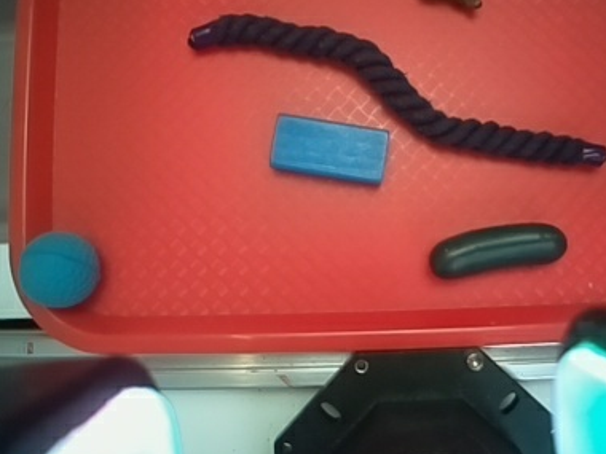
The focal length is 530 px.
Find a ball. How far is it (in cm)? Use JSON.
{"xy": [58, 273], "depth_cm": 26.5}
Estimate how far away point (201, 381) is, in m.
0.289
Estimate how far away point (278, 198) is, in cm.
29.8
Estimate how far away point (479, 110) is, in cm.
30.0
